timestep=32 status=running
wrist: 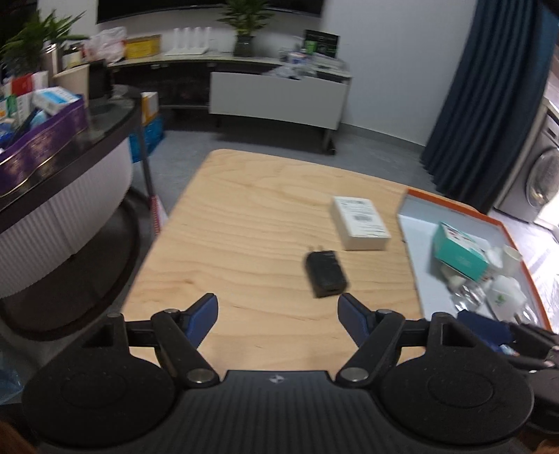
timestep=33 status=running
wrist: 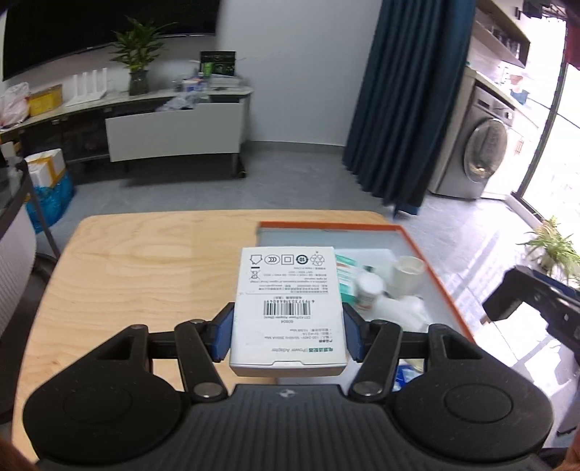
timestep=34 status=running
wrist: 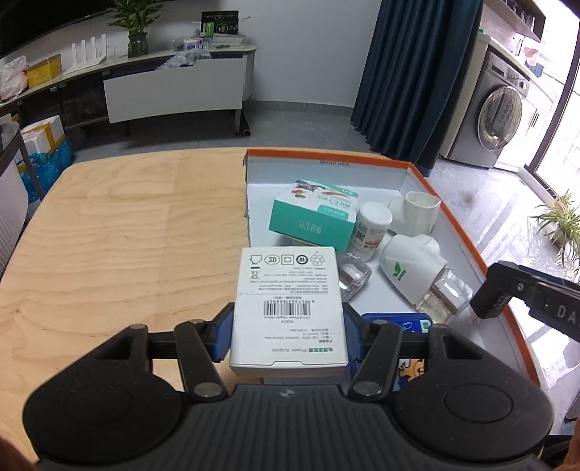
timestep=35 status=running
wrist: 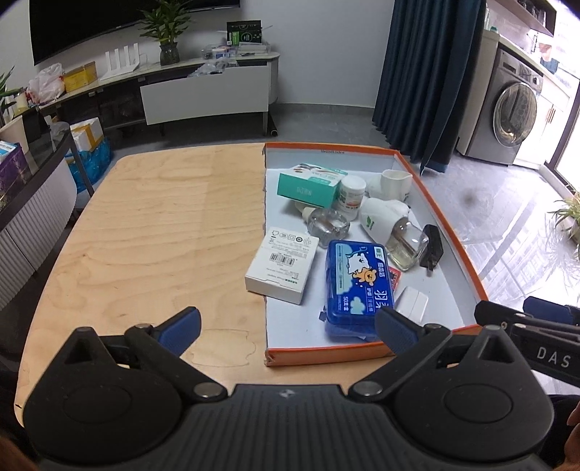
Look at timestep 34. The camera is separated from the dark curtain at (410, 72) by 97.3 centimeters.
